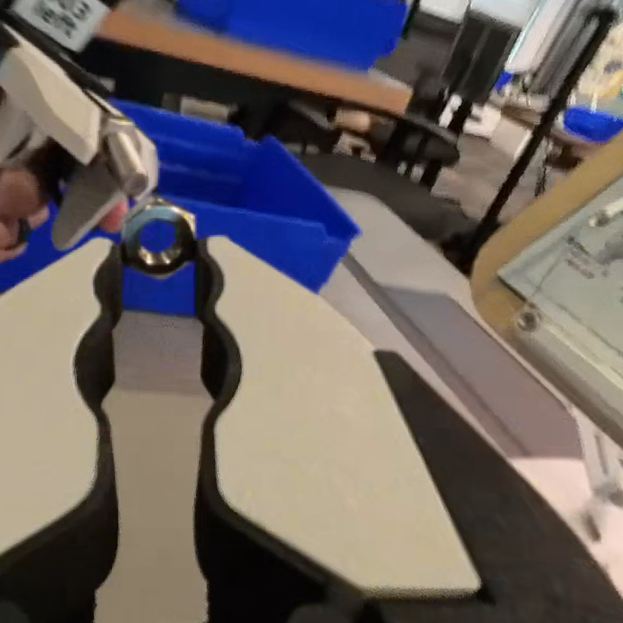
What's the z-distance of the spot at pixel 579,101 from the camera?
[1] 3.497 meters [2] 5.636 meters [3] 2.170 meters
[1] 3.497 meters
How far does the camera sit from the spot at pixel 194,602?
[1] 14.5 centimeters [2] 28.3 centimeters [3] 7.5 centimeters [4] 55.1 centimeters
[2] 28.3 centimeters
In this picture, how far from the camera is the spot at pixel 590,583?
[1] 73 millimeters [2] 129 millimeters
[1] 73 millimeters
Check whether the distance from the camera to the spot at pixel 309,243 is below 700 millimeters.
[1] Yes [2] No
[1] Yes
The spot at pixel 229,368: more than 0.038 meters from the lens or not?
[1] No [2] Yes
[2] Yes
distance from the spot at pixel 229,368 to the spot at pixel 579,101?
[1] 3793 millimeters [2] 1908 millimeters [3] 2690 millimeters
[1] 3793 millimeters
